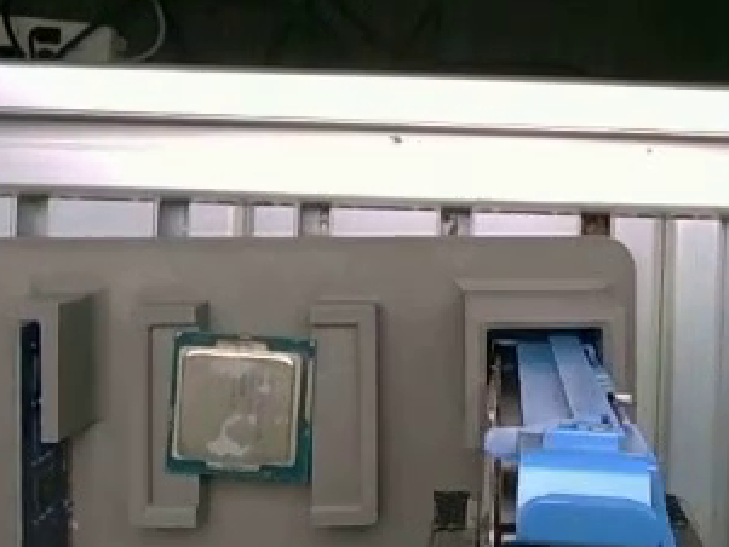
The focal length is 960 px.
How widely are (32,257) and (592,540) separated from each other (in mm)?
196

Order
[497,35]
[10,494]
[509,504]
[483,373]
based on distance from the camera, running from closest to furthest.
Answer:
[509,504] → [483,373] → [10,494] → [497,35]

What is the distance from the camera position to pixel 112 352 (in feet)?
0.90

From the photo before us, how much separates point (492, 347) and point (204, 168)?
10.0cm

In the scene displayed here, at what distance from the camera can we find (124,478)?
281 millimetres

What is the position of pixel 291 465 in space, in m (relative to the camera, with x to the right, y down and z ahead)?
(-0.018, 0.050, 0.266)

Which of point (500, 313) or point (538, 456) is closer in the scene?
point (538, 456)

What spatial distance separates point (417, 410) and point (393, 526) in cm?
3.3

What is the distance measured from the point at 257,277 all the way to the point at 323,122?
4.7 centimetres

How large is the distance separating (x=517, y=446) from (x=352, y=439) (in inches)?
4.62

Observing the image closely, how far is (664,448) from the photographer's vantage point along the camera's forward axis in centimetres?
27.1

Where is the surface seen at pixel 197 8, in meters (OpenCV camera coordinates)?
(-0.190, -0.304, 1.108)

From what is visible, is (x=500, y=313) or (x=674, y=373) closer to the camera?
(x=500, y=313)

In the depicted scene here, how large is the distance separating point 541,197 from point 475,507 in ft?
0.44

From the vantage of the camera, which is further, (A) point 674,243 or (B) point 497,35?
(B) point 497,35

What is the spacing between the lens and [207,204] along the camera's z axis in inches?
11.04

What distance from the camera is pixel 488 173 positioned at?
270 millimetres

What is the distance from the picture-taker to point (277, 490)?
0.28 meters

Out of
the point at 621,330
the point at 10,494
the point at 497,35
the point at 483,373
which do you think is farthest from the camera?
the point at 497,35

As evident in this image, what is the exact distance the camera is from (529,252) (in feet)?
0.88

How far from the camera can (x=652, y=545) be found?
0.13 meters

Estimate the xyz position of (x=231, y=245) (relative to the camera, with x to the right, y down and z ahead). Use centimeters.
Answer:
(-3.6, -0.8, 27.5)

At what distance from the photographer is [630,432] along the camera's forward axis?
6.42 inches
